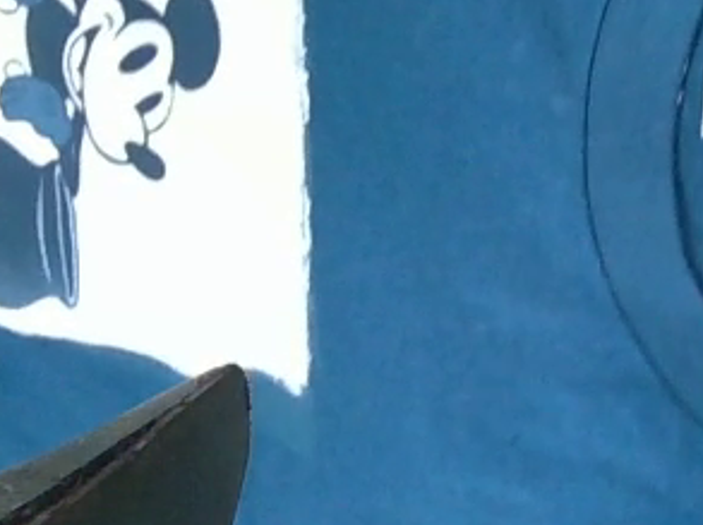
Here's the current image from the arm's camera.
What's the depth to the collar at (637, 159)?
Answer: Its depth is about 8.4 in.
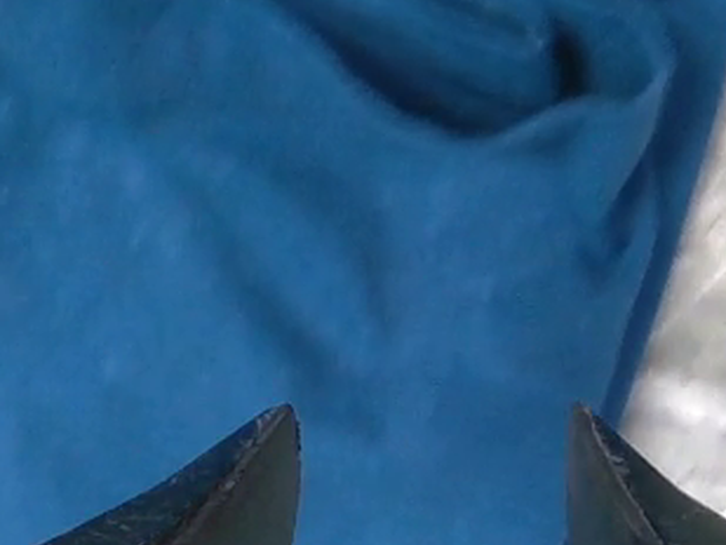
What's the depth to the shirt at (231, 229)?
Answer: Its depth is about 8.2 in.
